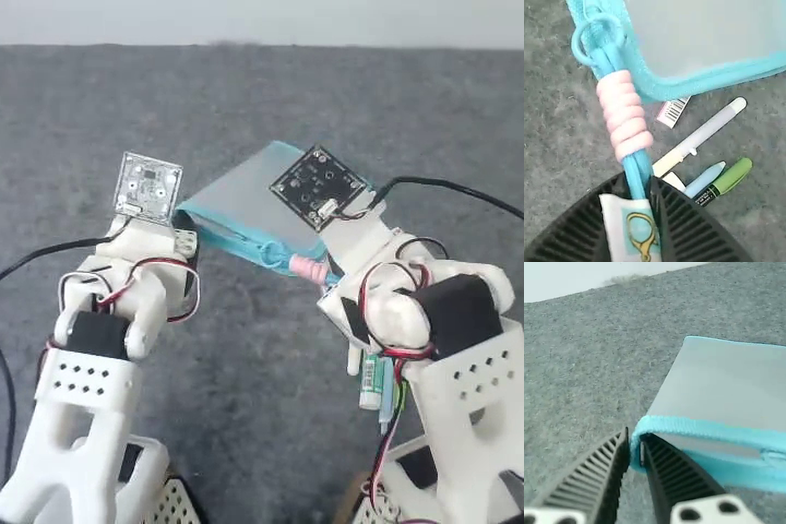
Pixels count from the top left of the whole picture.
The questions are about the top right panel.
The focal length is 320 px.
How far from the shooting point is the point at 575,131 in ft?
0.871

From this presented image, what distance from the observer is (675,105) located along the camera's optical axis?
0.866 ft

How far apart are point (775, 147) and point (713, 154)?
6.1 cm

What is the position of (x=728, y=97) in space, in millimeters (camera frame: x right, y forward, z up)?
(67, 287, 31)

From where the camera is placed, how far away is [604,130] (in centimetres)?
26.9

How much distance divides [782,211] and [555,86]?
0.762 feet

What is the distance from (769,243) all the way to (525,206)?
217 millimetres

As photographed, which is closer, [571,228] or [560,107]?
[571,228]

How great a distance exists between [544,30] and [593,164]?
4.57 inches

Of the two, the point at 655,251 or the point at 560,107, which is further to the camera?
the point at 560,107

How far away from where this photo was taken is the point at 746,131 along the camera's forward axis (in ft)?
0.951

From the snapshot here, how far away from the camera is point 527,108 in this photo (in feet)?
0.852

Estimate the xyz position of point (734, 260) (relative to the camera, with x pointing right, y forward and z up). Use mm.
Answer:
(22, 87, -36)

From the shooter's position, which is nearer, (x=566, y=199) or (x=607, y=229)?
(x=607, y=229)

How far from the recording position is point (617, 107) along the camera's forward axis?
0.428 feet

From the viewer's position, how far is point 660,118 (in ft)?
0.860

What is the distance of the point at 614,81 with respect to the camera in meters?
0.133
